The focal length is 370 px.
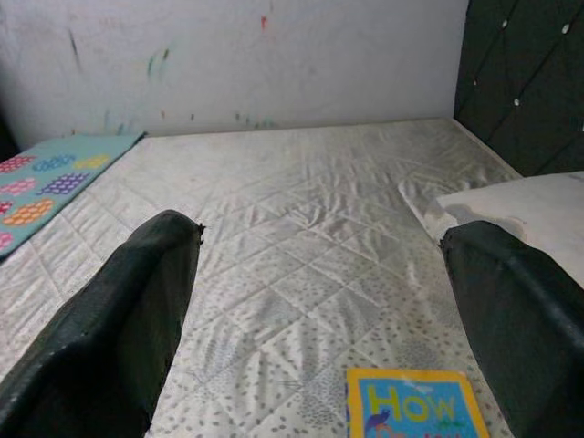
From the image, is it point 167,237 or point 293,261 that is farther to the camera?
point 293,261

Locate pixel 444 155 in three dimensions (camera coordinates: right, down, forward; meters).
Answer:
(0.470, -0.186, 1.149)

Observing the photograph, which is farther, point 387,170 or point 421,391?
point 387,170

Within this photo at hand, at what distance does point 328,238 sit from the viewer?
0.820m

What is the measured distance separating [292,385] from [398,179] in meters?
0.686

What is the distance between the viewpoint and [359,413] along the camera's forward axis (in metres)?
0.471

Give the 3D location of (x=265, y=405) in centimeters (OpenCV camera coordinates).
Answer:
(-3.5, 25.1, 49.6)

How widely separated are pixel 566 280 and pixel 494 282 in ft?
0.044

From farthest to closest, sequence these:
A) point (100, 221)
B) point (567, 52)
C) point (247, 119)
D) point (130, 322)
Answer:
point (247, 119) > point (100, 221) > point (567, 52) > point (130, 322)

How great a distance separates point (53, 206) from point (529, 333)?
4.032 ft

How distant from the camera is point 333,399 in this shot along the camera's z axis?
49.7cm

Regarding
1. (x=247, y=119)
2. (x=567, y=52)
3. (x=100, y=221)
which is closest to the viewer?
(x=567, y=52)

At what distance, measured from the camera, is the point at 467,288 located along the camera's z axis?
9.3cm

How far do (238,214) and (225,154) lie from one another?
0.435m

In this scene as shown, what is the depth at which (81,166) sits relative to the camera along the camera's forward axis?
130.2 cm

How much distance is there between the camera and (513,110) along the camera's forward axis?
1020 mm

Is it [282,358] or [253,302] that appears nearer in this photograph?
[282,358]

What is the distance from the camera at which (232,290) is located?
27.36 inches

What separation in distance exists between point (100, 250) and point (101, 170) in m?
0.516

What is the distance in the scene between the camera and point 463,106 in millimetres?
1329

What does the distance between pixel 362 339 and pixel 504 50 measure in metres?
0.951

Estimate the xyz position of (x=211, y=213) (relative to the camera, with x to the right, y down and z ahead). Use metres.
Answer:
(-0.206, -0.008, 0.950)

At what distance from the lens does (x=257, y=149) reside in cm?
132.4
